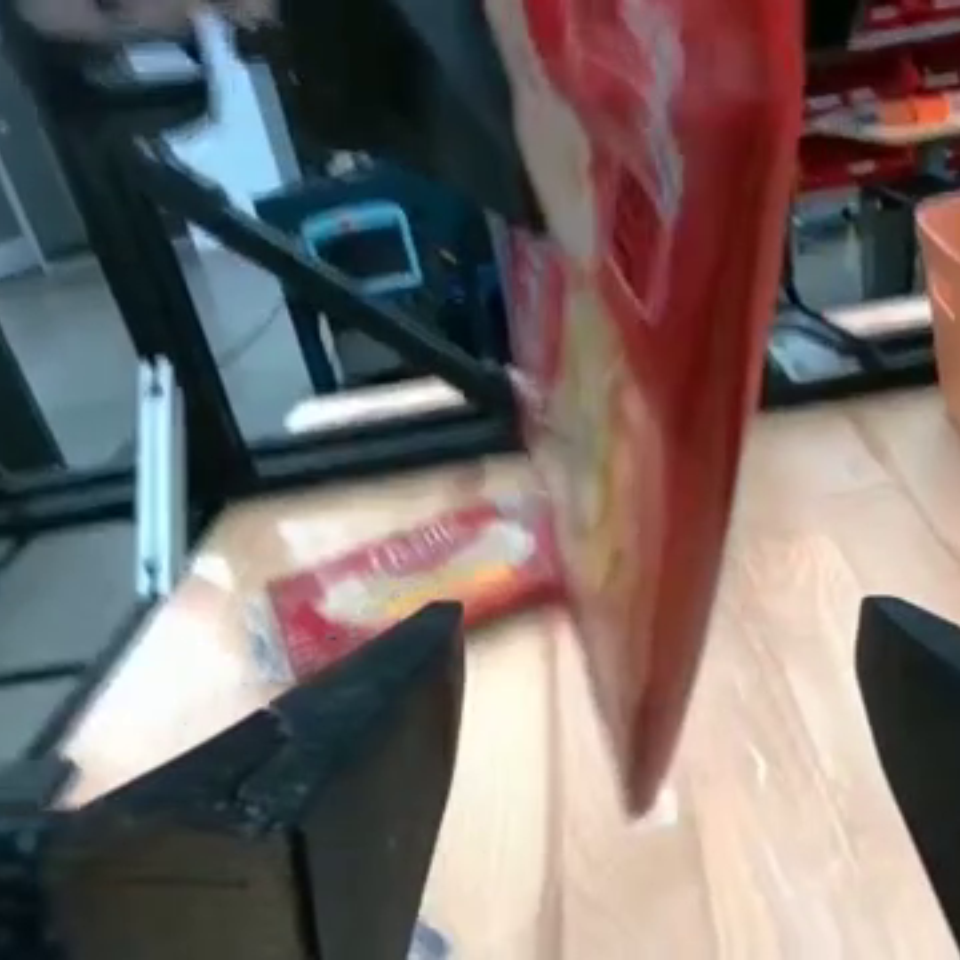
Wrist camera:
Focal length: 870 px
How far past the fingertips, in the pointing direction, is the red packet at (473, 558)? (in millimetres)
297 millimetres
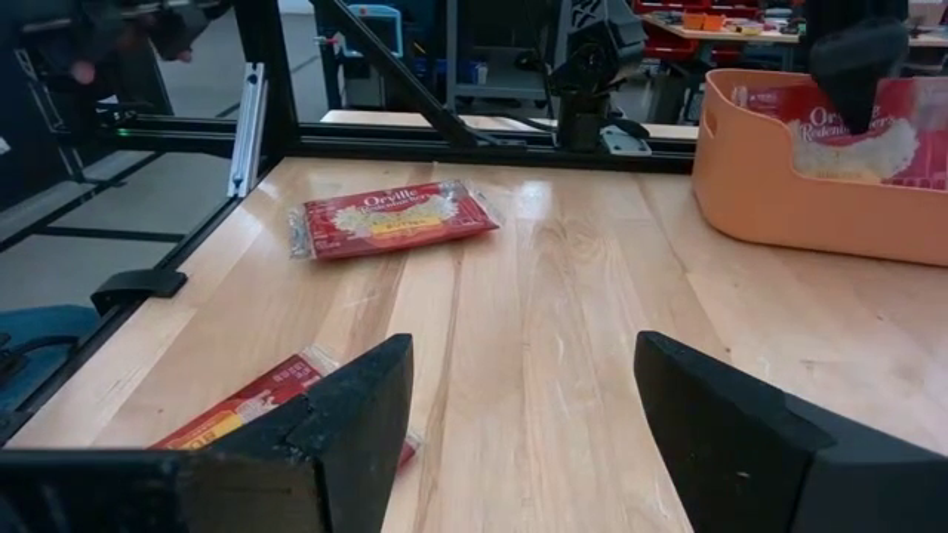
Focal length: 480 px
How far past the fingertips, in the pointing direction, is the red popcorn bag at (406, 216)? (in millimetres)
317 millimetres
